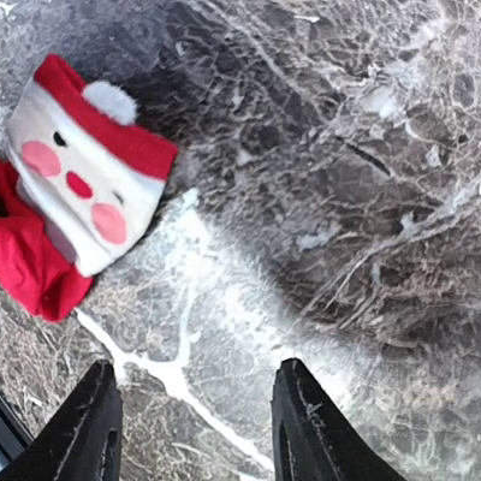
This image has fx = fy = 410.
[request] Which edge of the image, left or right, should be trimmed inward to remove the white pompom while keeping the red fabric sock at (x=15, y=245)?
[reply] Right
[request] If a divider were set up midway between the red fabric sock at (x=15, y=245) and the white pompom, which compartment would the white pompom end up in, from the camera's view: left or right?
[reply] Right
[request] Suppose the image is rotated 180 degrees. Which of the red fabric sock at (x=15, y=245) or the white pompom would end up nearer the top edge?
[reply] The red fabric sock
